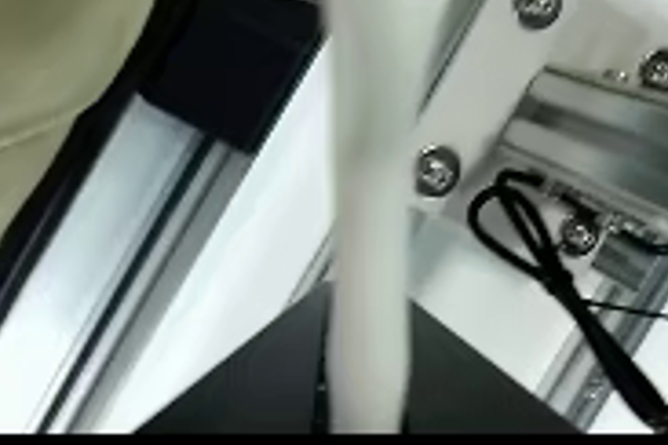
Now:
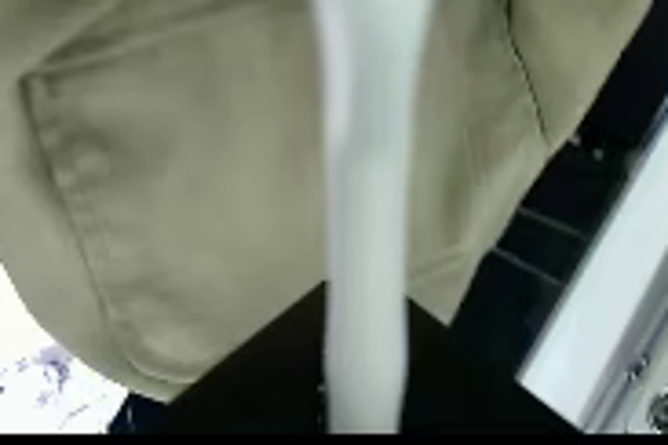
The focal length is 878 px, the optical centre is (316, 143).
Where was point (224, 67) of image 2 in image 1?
out of view
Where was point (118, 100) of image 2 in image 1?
out of view
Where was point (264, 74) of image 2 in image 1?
out of view
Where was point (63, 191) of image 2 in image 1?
out of view
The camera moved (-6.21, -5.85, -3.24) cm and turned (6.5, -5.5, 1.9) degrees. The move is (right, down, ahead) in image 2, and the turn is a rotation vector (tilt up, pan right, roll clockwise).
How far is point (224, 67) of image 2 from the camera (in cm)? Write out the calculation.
Match in image 1: out of view, so can't triangulate
Depth by eye ≈ 26.0 cm
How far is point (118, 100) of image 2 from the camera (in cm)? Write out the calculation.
Match in image 1: out of view, so can't triangulate
Depth by eye ≈ 25.2 cm
